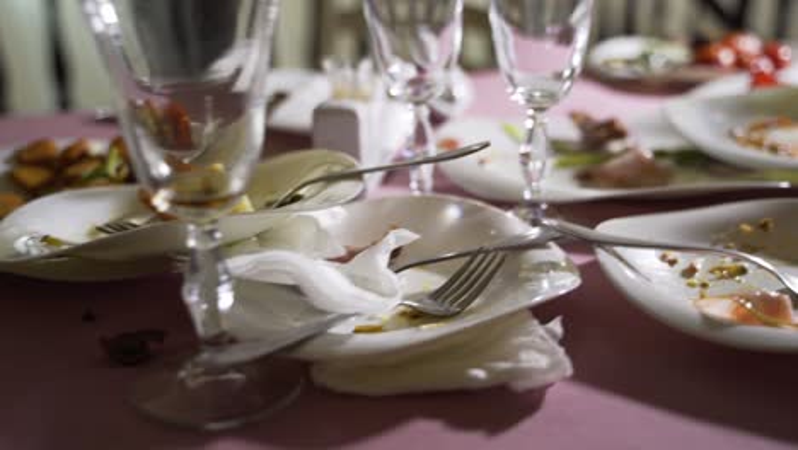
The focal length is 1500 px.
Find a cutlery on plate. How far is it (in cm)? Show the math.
Position in the image: (306, 183)
Edge pixels: (98, 230), (486, 145)
Apparent size = sqrt((486 - 98)^2 + (230 - 145)^2) = 397 px
Actual size: about 21.0 cm
Distance = focal length * actual size / apparent size = 1500 * 21.0 / 397 = 79.3 cm
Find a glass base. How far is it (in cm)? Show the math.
Position in the image: (219, 392)
Edge pixels: (132, 401), (302, 384)
Apparent size = sqrt((302 - 132)^2 + (401 - 384)^2) = 171 px
Actual size: about 7.5 cm
Distance = focal length * actual size / apparent size = 1500 * 7.5 / 171 = 65.8 cm
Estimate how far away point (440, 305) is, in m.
0.70
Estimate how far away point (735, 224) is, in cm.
82.5
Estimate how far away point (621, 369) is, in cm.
68.2
